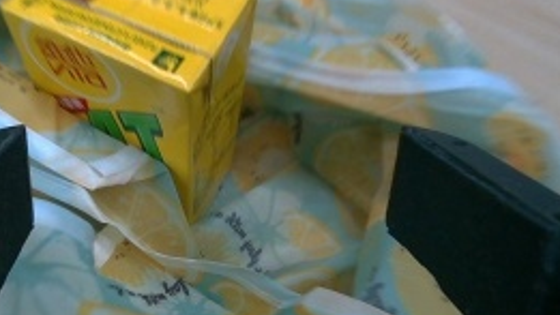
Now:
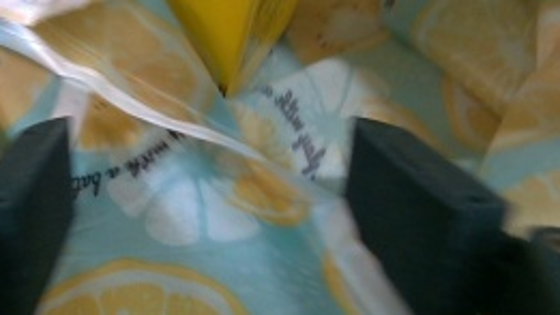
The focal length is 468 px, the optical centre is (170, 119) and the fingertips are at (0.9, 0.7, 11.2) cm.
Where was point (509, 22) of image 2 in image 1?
[371, 151]
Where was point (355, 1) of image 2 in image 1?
[275, 141]
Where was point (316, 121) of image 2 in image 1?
[254, 230]
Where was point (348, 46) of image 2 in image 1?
[272, 175]
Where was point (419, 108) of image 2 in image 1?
[320, 213]
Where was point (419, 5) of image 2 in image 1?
[315, 142]
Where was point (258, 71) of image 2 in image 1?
[212, 203]
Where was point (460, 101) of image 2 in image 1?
[346, 206]
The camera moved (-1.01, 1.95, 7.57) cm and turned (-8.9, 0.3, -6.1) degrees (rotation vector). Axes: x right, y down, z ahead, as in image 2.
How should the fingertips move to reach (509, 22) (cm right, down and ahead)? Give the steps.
In image 1: (371, 151)
Lens distortion: small
With the camera's turn undone = (371, 151) rotated by (8.9, -0.3, 6.1) degrees = (367, 99)
Parallax in x = 367 - 509 = -142 px
Pixels from centre = 367 - 170 = 197 px
Depth = (focal length * move right - pixels from centre * move ahead) / parallax = (468 * (-1.01) - 197 * 7.57) / (-142) = (-472.68 - 1491.29) / (-142) = -1963.97 / (-142) = 13.8 cm
Right of the camera = (x - centre x) * depth / focal length = (509 - 170) * 13.8 / 468 = 10.0 cm
Down from the camera = (y - centre y) * depth / focal length = (22 - 119) * 13.8 / 468 = -2.9 cm
Offset = (right, down, depth) - fingertips = (10.0, -2.9, 13.8) - (0.9, 0.7, 11.2) = (9.1, -3.6, 2.6) cm
Is that point where the fingertips would close? no
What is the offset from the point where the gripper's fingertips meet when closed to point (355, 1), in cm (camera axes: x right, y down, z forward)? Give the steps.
In image 1: (275, 141)
Lens distortion: small
With the camera's turn undone = (275, 141) rotated by (8.9, -0.3, 6.1) degrees = (274, 79)
Parallax in x = 274 - 355 = -81 px
Pixels from centre = 274 - 170 = 104 px
Depth = (focal length * move right - pixels from centre * move ahead) / parallax = (468 * (-1.01) - 104 * 7.57) / (-81) = (-472.68 - 787.28) / (-81) = -1259.96 / (-81) = 15.6 cm
Right of the camera = (x - centre x) * depth / focal length = (355 - 170) * 15.6 / 468 = 6.2 cm
Down from the camera = (y - centre y) * depth / focal length = (1 - 119) * 15.6 / 468 = -3.9 cm
Offset = (right, down, depth) - fingertips = (6.2, -3.9, 15.6) - (0.9, 0.7, 11.2) = (5.3, -4.6, 4.4) cm
Is that point where the fingertips would close? no
